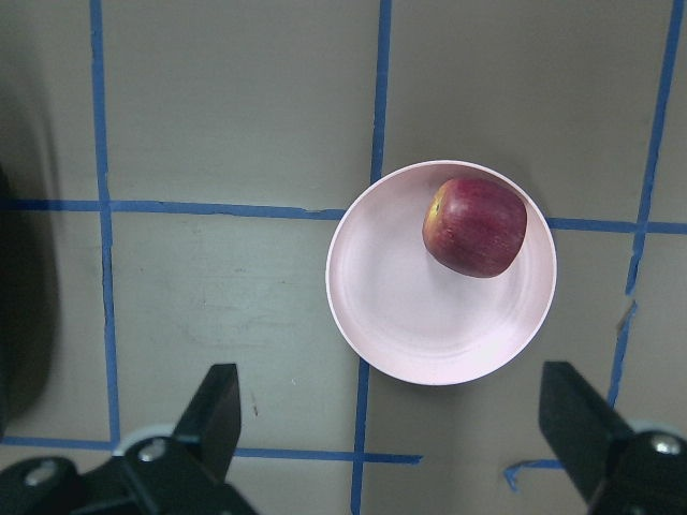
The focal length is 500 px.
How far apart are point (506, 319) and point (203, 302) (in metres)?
0.28

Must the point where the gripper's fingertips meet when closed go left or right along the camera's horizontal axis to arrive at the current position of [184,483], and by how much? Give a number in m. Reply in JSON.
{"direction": "left", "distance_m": 0.041}

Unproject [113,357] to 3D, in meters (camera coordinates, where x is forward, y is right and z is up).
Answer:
(0.474, -0.226, -0.097)

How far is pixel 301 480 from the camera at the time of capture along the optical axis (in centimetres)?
50.0

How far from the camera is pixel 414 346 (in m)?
0.46

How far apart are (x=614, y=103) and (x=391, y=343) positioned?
0.28 meters

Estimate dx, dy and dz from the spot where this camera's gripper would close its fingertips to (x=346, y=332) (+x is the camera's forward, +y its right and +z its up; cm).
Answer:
(27.9, -1.7, -2.8)

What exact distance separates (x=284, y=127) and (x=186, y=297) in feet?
0.59

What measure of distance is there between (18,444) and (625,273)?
603mm

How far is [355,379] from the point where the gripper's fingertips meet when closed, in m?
0.33

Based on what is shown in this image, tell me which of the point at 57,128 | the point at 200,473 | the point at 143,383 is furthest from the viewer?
the point at 143,383

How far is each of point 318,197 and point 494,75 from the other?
18.2 cm

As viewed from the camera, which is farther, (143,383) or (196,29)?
(143,383)

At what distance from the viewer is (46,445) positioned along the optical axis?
49.3 cm

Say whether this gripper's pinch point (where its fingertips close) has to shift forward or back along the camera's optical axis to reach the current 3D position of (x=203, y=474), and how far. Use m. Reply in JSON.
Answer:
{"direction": "back", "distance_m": 0.067}

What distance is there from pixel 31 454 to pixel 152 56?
401 millimetres

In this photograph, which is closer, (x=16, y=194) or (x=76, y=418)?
(x=16, y=194)

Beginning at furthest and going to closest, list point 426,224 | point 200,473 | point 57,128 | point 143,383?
1. point 143,383
2. point 57,128
3. point 426,224
4. point 200,473

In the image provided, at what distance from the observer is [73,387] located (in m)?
0.48

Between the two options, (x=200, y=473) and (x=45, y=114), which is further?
(x=45, y=114)

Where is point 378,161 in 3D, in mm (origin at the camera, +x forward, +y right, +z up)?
(437, 23, 82)

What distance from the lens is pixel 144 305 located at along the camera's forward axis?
46.3cm

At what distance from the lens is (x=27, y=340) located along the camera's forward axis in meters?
0.47

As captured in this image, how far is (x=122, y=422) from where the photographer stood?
48.7cm

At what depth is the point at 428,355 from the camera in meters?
0.46

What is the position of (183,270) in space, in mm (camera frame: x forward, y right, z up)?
(457, -154, -14)

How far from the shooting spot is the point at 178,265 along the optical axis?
456mm
